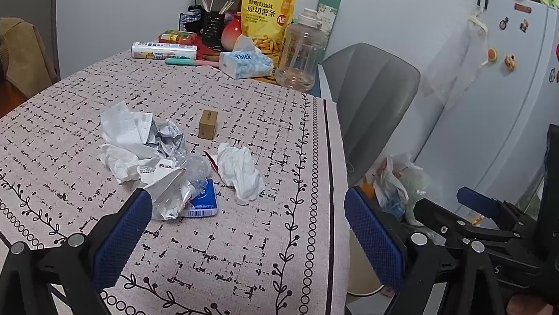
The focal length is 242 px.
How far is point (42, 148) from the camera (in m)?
0.290
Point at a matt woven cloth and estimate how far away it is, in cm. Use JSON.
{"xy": [207, 263], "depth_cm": 22.5}
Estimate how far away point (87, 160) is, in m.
0.304
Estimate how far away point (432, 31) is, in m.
0.838
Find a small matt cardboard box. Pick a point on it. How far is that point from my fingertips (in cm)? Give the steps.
Where the fingertips would meet: pixel (246, 184), depth ≈ 13.1 cm
Small matt cardboard box: pixel (207, 125), depth ≈ 39.3 cm
Ahead = object depth - fingertip depth = 39.3 - 13.1 = 26.2 cm
Right of the fingertips ≈ -6.4 cm
Down from the fingertips ≈ -3.0 cm
Straight-line distance = √(ahead² + right² + down²) = √(26.2² + (-6.4)² + (-3.0)²) = 27.1 cm
